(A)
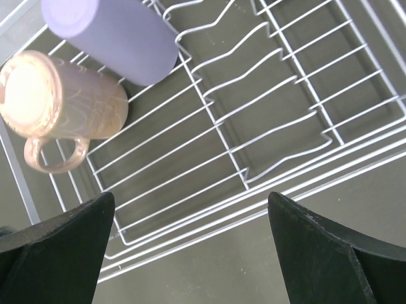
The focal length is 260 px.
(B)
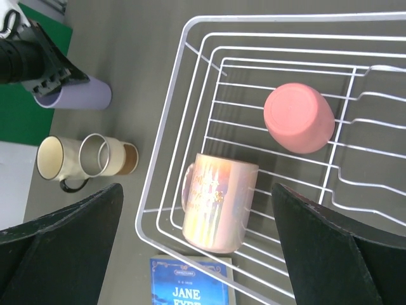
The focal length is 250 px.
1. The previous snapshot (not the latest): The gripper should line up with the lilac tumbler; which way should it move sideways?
Left
